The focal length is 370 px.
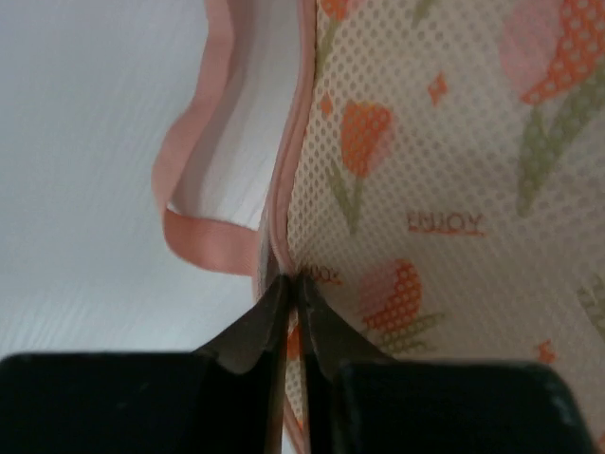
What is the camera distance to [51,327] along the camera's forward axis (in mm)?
187

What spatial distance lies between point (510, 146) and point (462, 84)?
0.85 inches

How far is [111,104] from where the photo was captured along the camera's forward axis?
14.7 centimetres

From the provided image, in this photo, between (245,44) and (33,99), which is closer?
(245,44)

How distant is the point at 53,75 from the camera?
0.149m

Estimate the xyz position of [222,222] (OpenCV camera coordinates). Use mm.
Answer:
(-33, -2, 152)

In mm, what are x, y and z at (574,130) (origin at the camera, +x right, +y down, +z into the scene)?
(70, -25, 94)

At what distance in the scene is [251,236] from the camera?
151mm

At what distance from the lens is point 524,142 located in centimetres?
9.9

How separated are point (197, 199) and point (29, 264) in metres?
0.098

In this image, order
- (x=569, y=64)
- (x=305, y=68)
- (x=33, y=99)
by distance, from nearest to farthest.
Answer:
(x=569, y=64), (x=305, y=68), (x=33, y=99)

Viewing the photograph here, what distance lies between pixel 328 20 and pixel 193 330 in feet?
0.450

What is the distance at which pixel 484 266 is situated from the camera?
0.109 meters

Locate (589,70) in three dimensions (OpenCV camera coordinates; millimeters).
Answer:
(71, -38, 91)

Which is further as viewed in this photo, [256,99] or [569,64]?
[256,99]

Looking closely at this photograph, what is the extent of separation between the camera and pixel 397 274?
120 mm

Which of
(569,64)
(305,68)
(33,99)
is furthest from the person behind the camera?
(33,99)

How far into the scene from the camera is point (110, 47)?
0.141 metres

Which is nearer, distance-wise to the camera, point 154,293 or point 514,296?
point 514,296

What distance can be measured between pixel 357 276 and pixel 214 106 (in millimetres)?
82

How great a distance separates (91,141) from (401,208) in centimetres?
12.8

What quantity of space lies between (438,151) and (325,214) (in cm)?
4.1

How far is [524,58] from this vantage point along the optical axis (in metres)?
0.096
